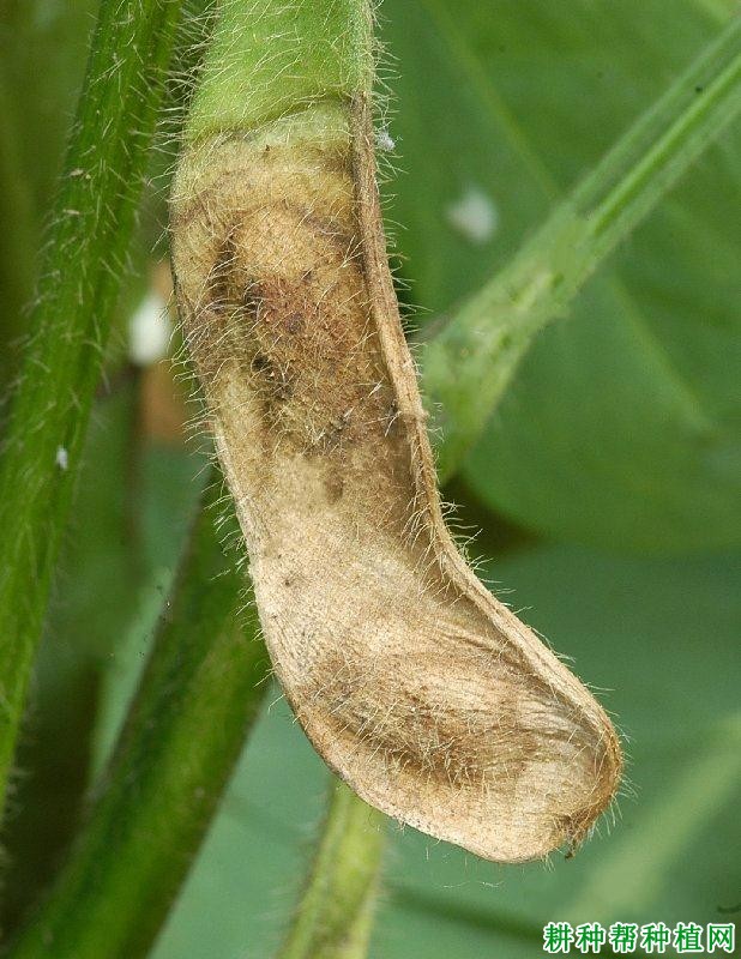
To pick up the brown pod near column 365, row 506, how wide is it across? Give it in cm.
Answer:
0.9
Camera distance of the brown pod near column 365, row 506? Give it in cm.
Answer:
8.0
